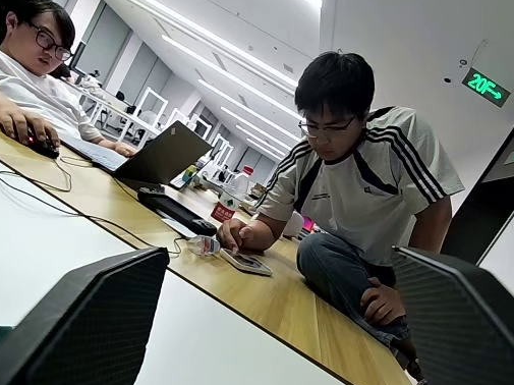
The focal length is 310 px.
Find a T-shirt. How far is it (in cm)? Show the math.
Position in the image: (363, 198)
Edges: (321, 226), (424, 121)
Apparent span = sqrt((424 - 321)^2 + (226 - 121)^2) = 147 px
Real span: about 42.9 cm
Distance = focal length * real span / apparent span = 310 * 42.9 / 147 = 90.5 cm
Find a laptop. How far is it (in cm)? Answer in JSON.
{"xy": [178, 147], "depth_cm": 95.8}
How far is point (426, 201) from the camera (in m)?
0.851
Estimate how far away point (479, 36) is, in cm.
210.5
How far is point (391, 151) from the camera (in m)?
0.879
